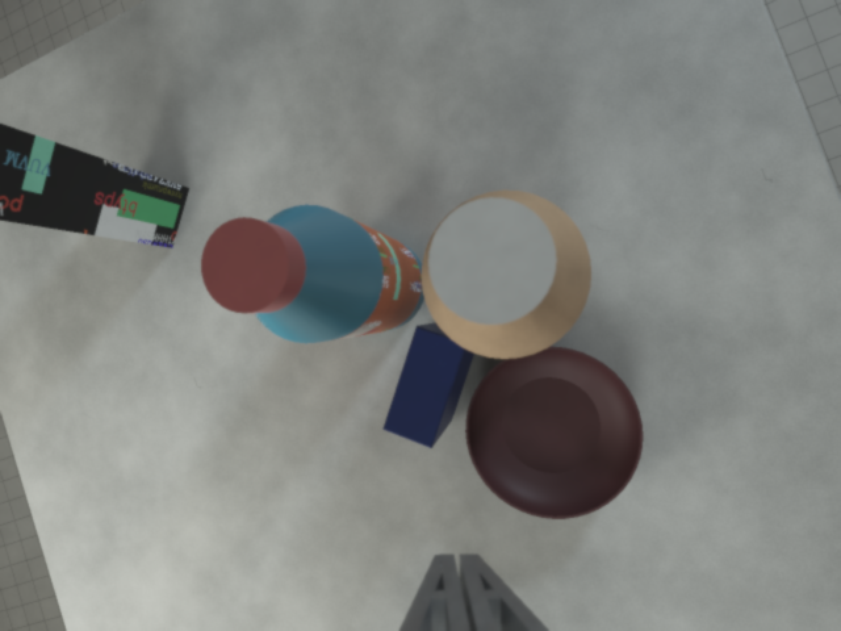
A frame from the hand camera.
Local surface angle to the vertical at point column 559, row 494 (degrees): 53 degrees
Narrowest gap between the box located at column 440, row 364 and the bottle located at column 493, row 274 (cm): 0.6 centimetres
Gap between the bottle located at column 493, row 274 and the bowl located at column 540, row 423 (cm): 0.5 centimetres
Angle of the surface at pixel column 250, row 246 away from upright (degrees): 90 degrees
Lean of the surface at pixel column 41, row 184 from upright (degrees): 0 degrees
